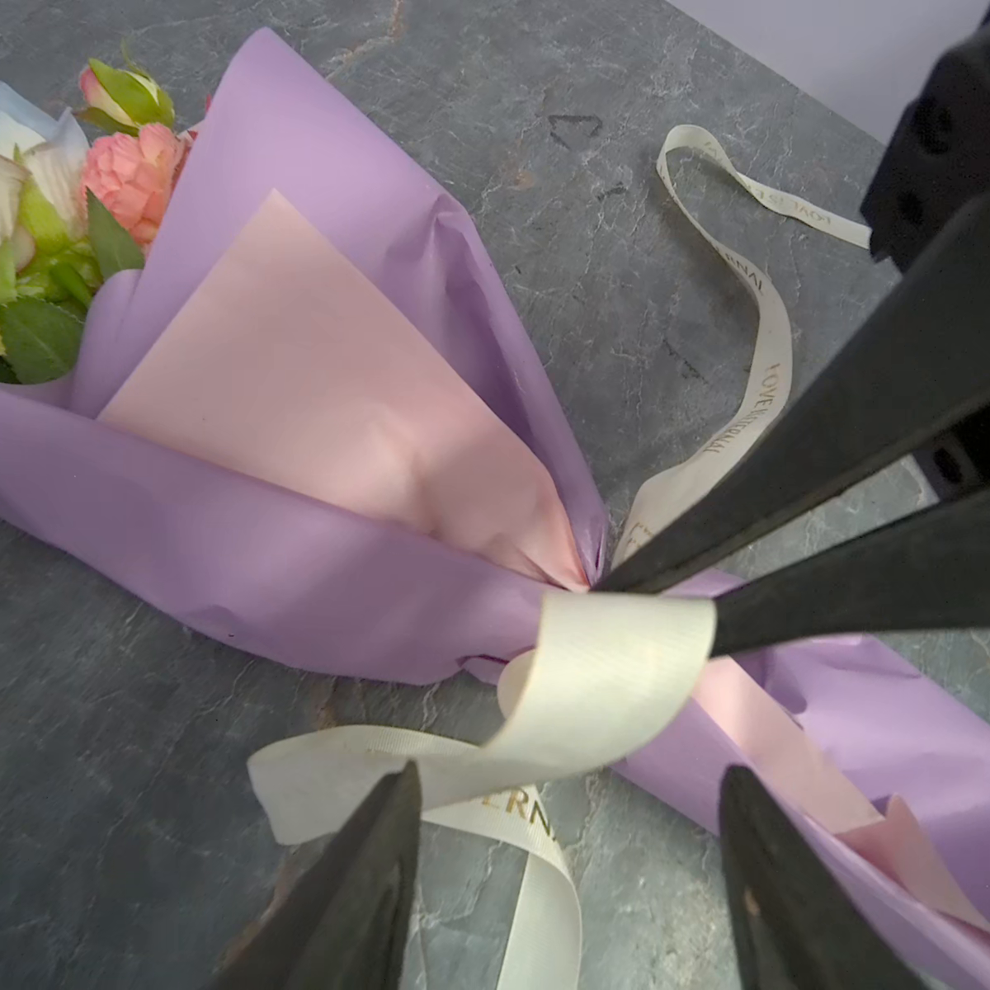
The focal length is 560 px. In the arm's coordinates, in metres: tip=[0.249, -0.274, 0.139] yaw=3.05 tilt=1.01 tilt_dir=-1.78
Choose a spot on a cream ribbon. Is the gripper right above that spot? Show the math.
Cream ribbon: pixel (595, 692)
Going straight down, the gripper lands at: (489, 825)
Gap right in the image ≈ -0.001 m
Gap up in the image ≈ 0.011 m
Image right, in the arm's axes = (cos(yaw), sin(yaw)) = (cos(3.05), sin(3.05)) = (-0.996, 0.091)
Image up, in the arm's axes = (-sin(yaw), cos(yaw)) = (-0.091, -0.996)
Move = gap right * image right + gap up * image up = -0.001 * (-0.996, 0.091) + 0.011 * (-0.091, -0.996) = (0.000, -0.011) m
Target = tip + move = (0.249, -0.274) + (0.000, -0.011) = (0.249, -0.285) m
Length of the move = sqrt(0.000^2 + (-0.011)^2) = 0.011 m
Lined up (within 0.02 m)? 0.011 < 0.02, so yes
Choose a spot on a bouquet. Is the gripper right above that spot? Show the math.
Bouquet: pixel (194, 345)
Going straight down, the gripper lands at: (489, 825)
Gap right in the image ≈ -0.097 m
Gap up in the image ≈ 0.108 m
Image right, in the arm's axes = (cos(yaw), sin(yaw)) = (cos(3.05), sin(3.05)) = (-0.996, 0.091)
Image up, in the arm's axes = (-sin(yaw), cos(yaw)) = (-0.091, -0.996)
Move = gap right * image right + gap up * image up = -0.097 * (-0.996, 0.091) + 0.108 * (-0.091, -0.996) = (0.087, -0.116) m
Target = tip + move = (0.249, -0.274) + (0.087, -0.116) = (0.336, -0.390) m
Length of the move = sqrt(0.087^2 + (-0.116)^2) = 0.145 m
Lined up (within 0.02 m)? 0.145 >= 0.02, so no
